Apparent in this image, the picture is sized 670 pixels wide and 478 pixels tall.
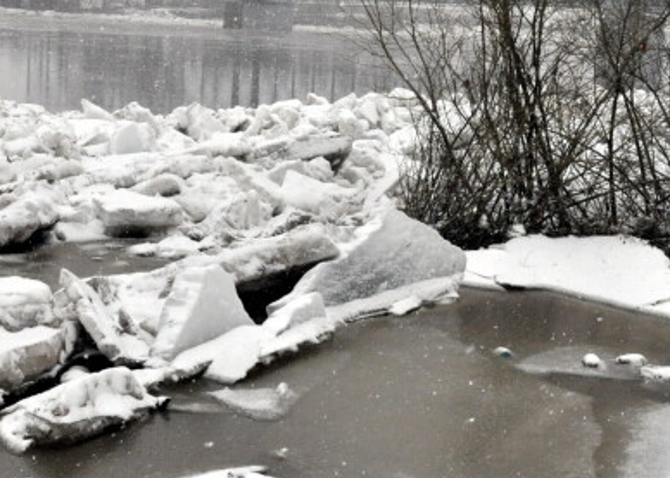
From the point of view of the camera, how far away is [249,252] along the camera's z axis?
6.07m

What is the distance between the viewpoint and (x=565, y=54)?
7.20m

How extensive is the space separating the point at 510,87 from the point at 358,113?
644 cm

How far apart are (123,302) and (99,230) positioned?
224 cm

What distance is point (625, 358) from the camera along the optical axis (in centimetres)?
545

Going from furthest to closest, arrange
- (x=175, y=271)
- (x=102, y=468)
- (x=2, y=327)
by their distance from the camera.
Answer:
(x=175, y=271) → (x=2, y=327) → (x=102, y=468)

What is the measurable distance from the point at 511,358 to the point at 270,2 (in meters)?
66.1

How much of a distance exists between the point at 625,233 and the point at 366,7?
7.92 feet

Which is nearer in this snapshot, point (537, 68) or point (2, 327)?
point (2, 327)

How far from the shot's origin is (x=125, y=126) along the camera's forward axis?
10561mm

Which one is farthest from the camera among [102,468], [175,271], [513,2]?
[513,2]

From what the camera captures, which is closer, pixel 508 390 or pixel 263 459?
pixel 263 459

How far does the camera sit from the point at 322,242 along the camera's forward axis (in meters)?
6.22

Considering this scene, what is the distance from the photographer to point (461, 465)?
4.19 metres

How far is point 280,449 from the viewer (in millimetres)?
4285

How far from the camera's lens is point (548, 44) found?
7.43 metres

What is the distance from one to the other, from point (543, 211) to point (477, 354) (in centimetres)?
226

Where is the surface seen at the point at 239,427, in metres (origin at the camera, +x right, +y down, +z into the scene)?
(-0.41, 0.81, 4.50)

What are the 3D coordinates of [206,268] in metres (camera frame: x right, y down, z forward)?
(-0.67, 0.15, 5.37)

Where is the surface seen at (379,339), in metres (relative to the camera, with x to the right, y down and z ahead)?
(0.24, 0.55, 5.73)

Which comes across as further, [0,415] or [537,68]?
[537,68]

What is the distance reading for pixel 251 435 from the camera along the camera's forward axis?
442cm

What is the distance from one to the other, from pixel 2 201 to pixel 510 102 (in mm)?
3763
